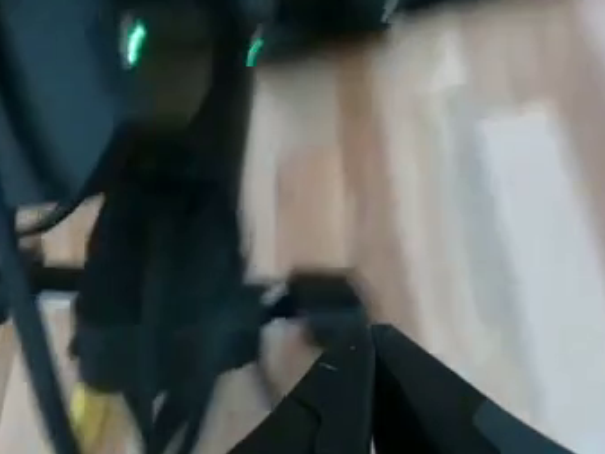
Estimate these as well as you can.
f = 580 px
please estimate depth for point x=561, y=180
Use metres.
Approx. 0.323 metres
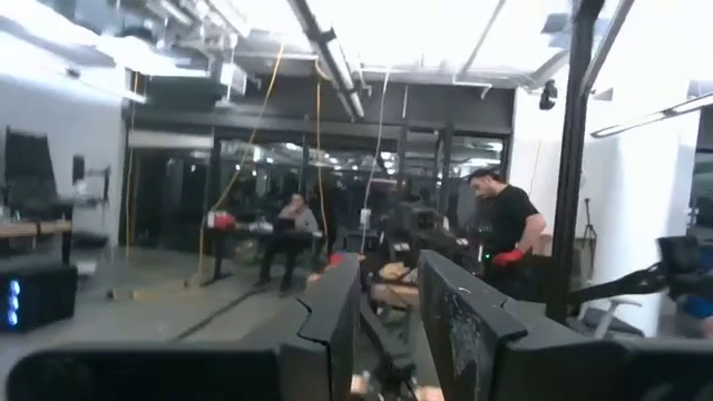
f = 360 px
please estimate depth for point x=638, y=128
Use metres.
Approx. 3.854 metres
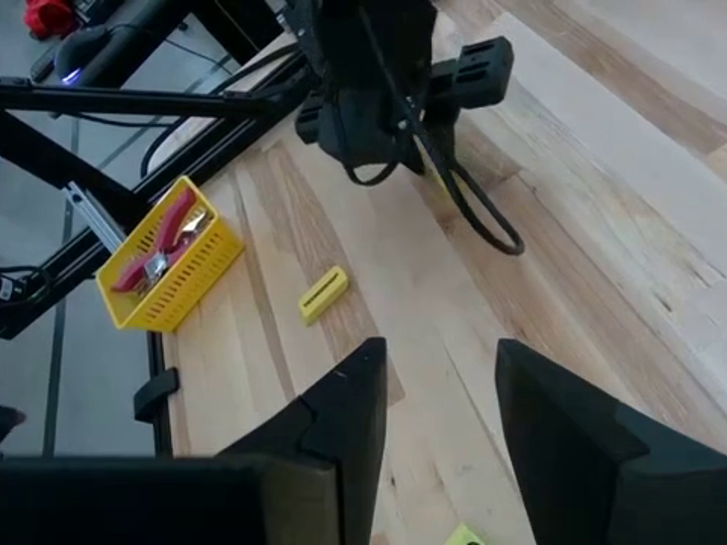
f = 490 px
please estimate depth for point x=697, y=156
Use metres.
Approx. 0.326 metres
